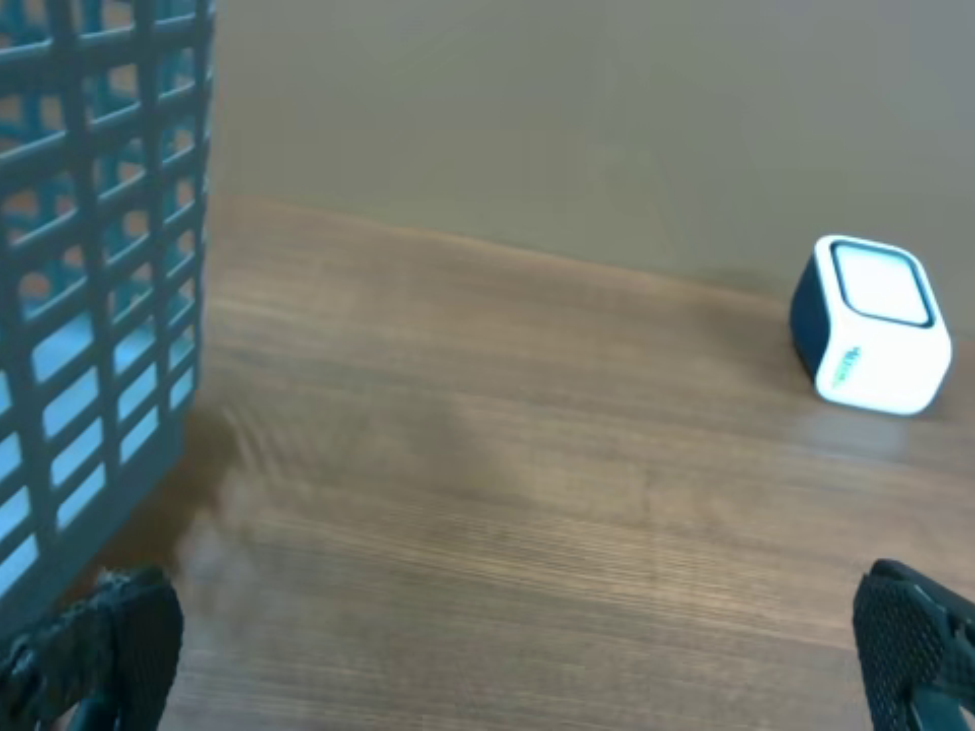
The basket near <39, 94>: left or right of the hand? left
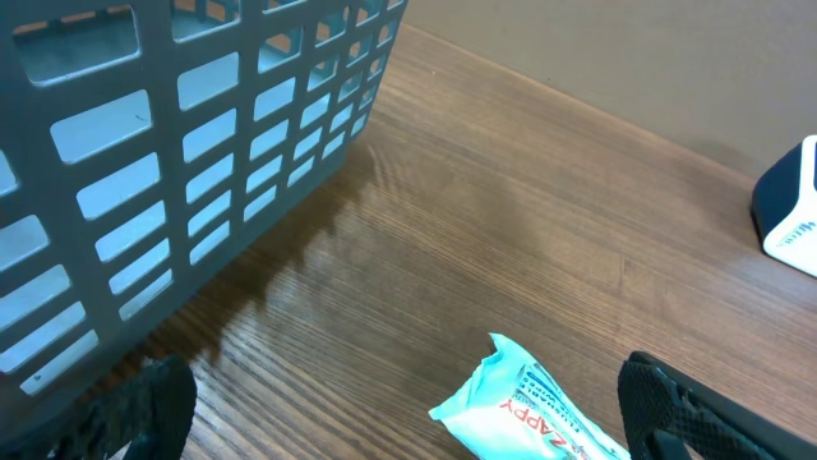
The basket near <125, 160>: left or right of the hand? left
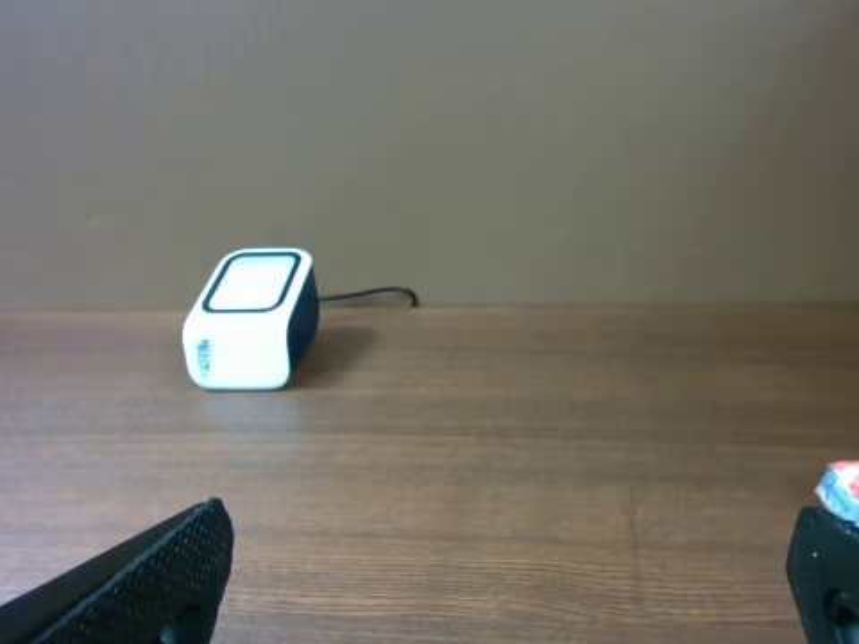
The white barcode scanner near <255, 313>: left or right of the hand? left
